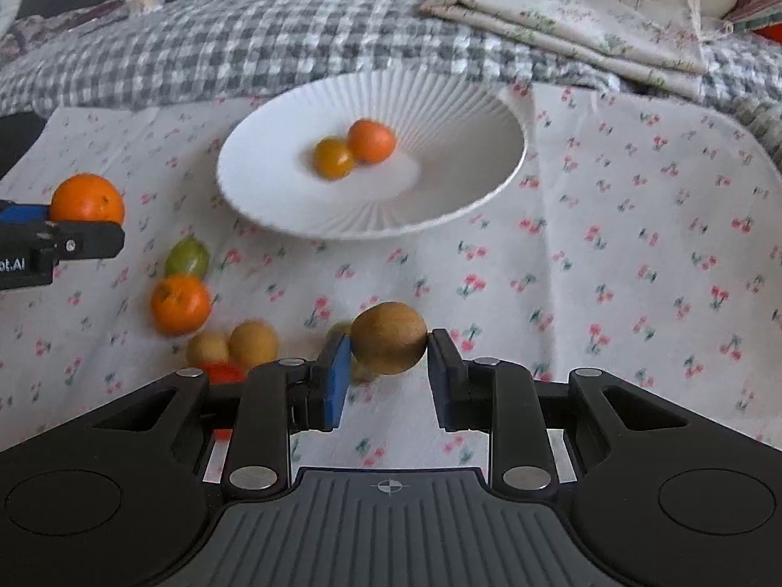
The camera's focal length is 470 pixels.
Operator: To land on the green fruit at pixel (187, 255), should the small brown fruit at pixel (389, 346) move up or down on screen?
Robot: up
Operator: Which horizontal direction does the green fruit at pixel (187, 255) take toward the yellow-orange fruit at pixel (333, 158) in this image, right or left?
Robot: right
Operator: At a 4 cm opening, is the yellow-orange fruit at pixel (333, 158) too wide for the gripper fingers? Return a boolean.
Robot: false
